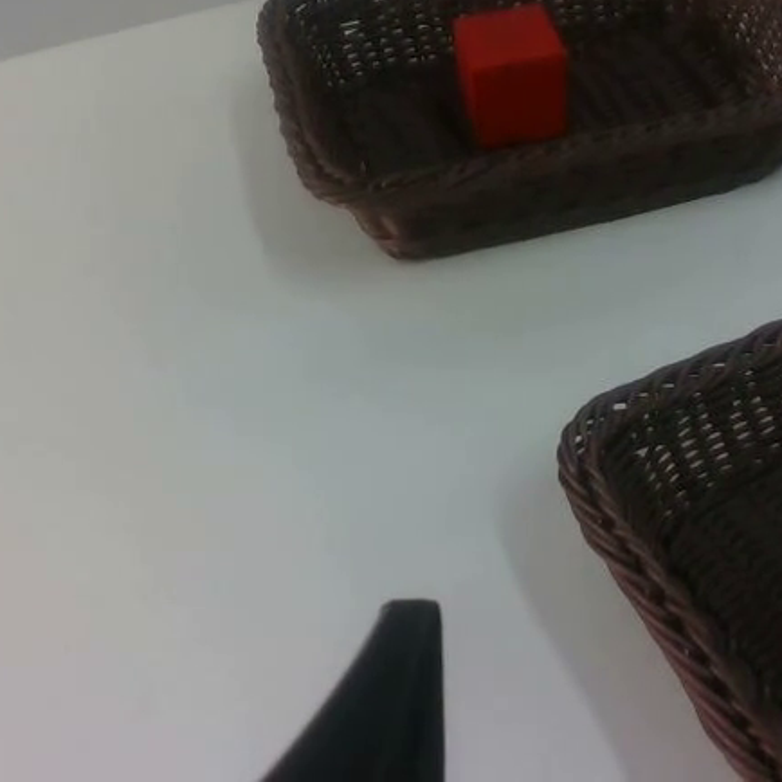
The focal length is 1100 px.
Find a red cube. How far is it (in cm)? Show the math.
Position in the image: (510, 53)
Edges: (460, 84), (566, 66)
Apparent span = sqrt((566 - 460)^2 + (84 - 66)^2) = 108 px
Physical span: about 5.5 cm
Distance = focal length * physical span / apparent span = 1100 * 5.5 / 108 = 56.0 cm
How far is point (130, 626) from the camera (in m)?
0.441
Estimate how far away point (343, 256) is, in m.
0.572
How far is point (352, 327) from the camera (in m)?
0.539
